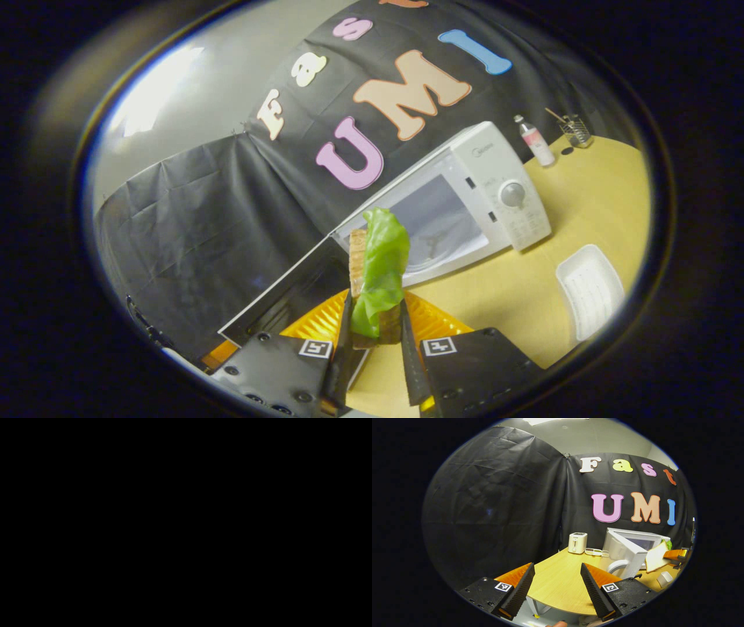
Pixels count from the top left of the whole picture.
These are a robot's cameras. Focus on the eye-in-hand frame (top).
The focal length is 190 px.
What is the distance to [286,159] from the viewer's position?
90.5 cm

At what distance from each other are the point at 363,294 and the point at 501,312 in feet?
0.765

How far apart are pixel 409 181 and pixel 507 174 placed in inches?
6.50

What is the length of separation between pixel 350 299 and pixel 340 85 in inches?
33.29

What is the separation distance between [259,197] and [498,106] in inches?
47.90

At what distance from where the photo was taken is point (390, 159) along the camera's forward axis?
2.253 feet

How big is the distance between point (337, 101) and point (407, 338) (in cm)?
85.2

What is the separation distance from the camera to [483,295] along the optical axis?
24.4cm

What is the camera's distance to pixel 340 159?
0.777 meters

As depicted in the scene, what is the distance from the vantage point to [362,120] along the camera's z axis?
0.648 m

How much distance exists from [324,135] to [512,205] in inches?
30.58

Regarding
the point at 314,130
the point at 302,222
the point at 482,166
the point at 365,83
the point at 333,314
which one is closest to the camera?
the point at 333,314

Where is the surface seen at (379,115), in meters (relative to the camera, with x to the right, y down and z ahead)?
(0.026, -0.421, 0.610)

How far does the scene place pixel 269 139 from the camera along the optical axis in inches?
35.47

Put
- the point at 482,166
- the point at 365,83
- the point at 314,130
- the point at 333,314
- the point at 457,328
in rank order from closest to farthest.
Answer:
the point at 457,328, the point at 333,314, the point at 482,166, the point at 365,83, the point at 314,130

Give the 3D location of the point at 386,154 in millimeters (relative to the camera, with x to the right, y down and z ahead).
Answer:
(51, -258, 684)

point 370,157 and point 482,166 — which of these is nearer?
point 482,166

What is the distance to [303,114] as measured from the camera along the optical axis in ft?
2.408

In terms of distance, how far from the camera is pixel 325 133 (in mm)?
741

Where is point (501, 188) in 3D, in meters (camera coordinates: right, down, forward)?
(0.201, -0.044, 0.235)

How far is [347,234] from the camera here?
409mm

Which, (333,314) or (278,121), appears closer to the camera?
(333,314)
